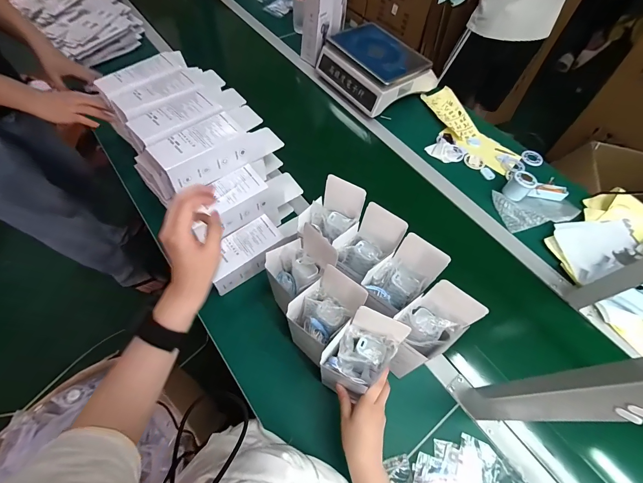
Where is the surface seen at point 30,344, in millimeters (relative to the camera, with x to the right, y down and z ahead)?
(-1368, 485, 1442)

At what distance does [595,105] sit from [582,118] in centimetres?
7.7

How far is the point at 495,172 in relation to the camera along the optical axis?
833mm

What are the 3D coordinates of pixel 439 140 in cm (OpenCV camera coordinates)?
(33.8, -29.0, 87.7)

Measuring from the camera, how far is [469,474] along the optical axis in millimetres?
484

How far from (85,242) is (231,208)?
0.868 metres

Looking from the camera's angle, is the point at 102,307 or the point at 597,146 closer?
the point at 597,146

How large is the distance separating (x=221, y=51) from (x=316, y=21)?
46.92 inches

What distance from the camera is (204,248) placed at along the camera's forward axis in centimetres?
33.8

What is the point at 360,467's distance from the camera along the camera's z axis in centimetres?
40.0

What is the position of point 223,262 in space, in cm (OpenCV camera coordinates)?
(-18.5, 4.0, 58.0)

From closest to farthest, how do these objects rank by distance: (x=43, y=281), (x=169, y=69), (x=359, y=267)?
1. (x=359, y=267)
2. (x=169, y=69)
3. (x=43, y=281)

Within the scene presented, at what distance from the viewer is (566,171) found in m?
1.407

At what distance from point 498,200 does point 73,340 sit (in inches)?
79.74

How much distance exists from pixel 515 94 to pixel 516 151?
4.219 ft

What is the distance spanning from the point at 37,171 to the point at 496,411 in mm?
1325

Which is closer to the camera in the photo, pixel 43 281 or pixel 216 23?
pixel 43 281

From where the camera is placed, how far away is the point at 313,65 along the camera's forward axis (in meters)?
1.013

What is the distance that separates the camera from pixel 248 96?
6.830 feet

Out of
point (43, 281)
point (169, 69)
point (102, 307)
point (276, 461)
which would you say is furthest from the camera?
point (102, 307)

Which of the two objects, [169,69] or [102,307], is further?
[102,307]

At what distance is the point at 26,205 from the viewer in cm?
90.8

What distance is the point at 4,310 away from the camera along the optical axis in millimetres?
1340
